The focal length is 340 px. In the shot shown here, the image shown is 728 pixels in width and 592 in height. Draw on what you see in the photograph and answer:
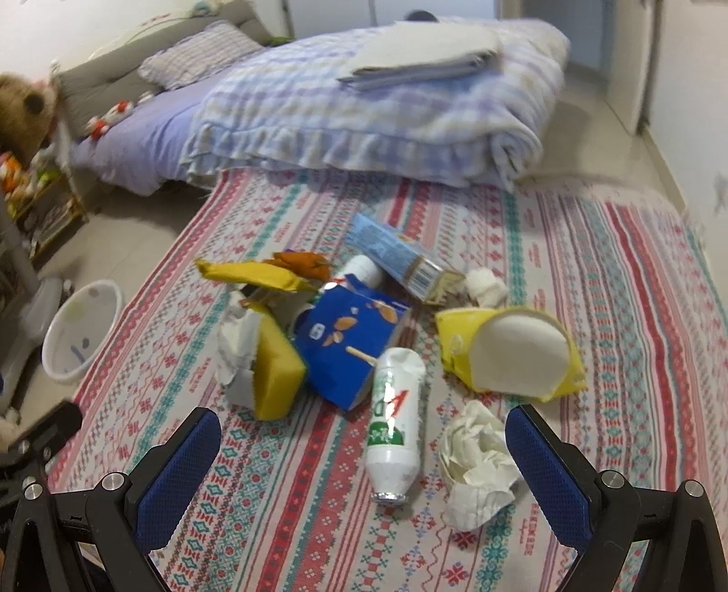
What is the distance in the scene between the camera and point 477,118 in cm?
32.2

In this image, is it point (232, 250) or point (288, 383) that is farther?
point (232, 250)

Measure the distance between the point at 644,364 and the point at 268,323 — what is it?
342 mm

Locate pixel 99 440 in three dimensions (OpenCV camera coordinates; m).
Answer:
(-0.285, 0.141, 0.258)

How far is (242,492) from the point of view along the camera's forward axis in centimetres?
22.5

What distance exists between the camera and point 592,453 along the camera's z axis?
0.206 m

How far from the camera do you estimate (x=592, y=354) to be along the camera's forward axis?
0.260m

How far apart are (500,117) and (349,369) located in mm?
302

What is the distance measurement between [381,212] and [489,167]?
0.492 feet

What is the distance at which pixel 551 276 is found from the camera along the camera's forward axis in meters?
0.324

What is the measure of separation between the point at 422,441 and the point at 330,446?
70 millimetres

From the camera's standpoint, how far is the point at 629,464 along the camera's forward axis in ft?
0.625

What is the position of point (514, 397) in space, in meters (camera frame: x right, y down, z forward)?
(0.119, 0.073, 0.250)

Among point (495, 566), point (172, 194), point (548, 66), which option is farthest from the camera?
point (172, 194)

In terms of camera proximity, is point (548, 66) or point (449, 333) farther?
point (548, 66)

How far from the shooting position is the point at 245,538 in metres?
0.199

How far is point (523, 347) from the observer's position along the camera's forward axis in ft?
0.718

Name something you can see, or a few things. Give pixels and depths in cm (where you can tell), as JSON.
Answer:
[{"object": "light blue box", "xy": [396, 255], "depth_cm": 29.8}, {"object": "blue carton", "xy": [346, 346], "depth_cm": 27.1}, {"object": "bin", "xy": [82, 328], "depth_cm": 43.5}, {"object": "plush bear", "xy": [23, 109]}, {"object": "folded checked blanket", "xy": [364, 114], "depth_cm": 39.4}, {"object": "yellow wrapper", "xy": [250, 273], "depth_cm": 28.0}]
